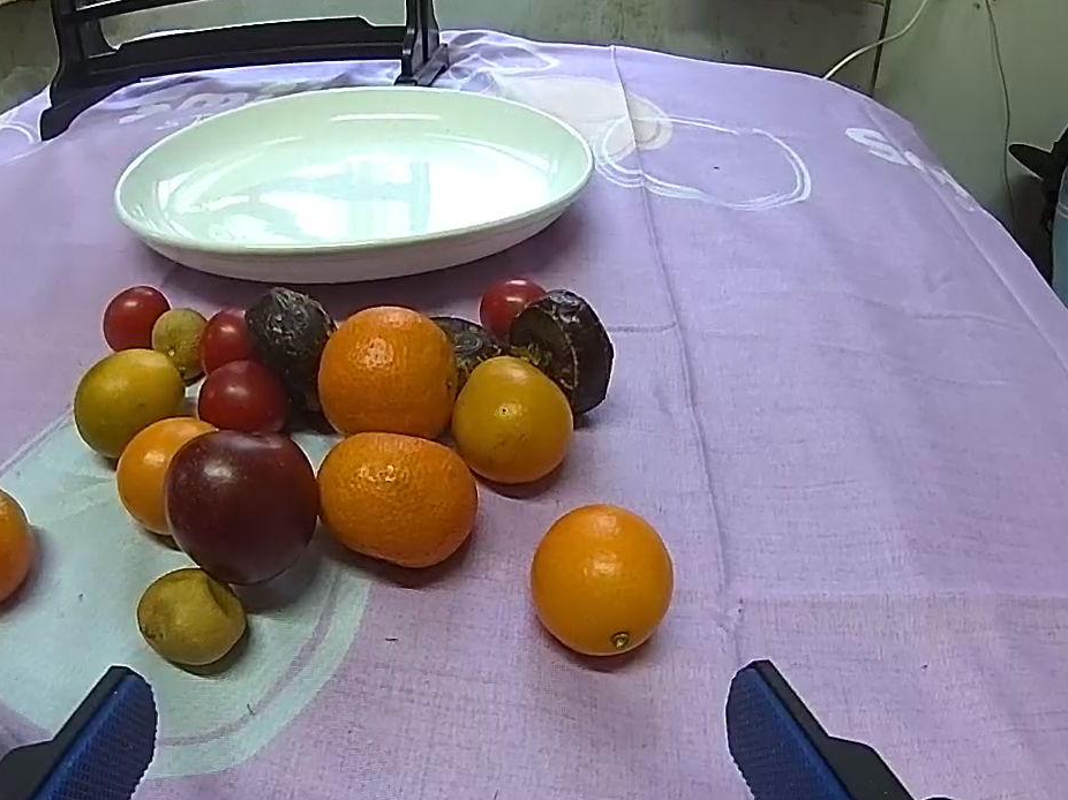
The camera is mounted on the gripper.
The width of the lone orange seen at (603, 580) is 3.6 centimeters.
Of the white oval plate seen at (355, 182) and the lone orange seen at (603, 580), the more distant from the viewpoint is the white oval plate.
